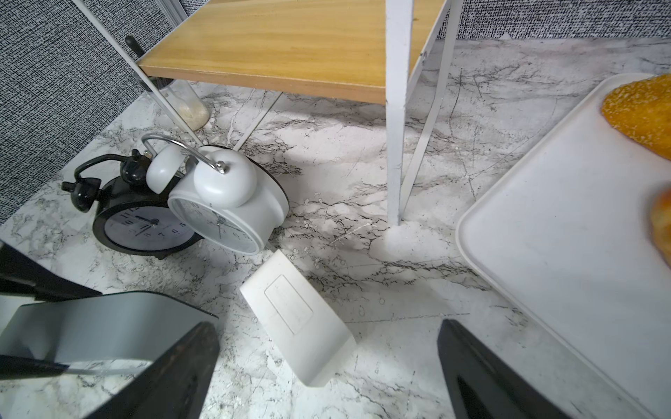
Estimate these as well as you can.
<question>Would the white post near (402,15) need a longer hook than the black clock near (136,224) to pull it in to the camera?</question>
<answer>no</answer>
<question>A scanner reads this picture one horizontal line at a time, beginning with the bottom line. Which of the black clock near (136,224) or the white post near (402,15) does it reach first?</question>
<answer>the black clock</answer>
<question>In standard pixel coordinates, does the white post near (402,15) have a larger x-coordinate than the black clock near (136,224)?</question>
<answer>yes</answer>
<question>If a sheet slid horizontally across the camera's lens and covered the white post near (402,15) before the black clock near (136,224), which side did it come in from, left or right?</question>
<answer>right</answer>
